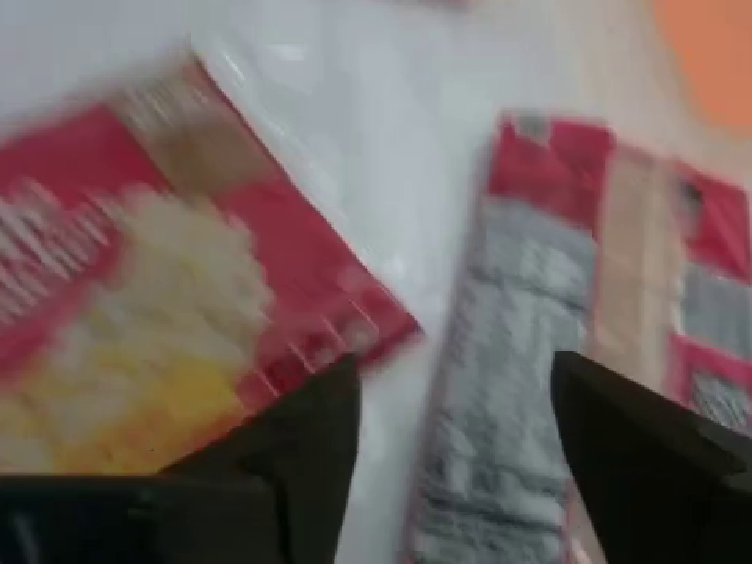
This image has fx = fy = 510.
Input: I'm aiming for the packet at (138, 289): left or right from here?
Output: left
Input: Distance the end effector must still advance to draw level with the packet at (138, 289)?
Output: about 11mm
